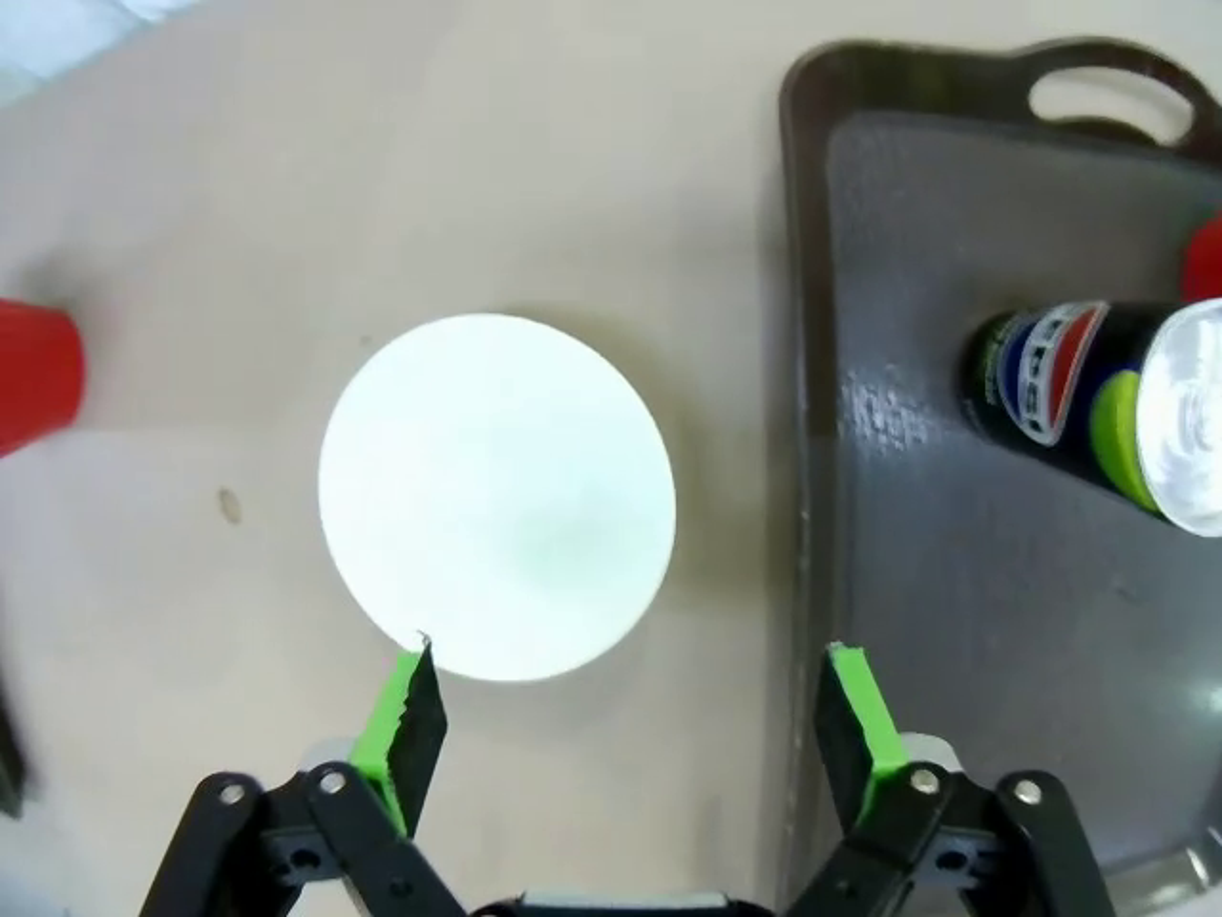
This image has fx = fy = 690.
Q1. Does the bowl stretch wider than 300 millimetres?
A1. No

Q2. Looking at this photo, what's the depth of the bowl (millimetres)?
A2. 207

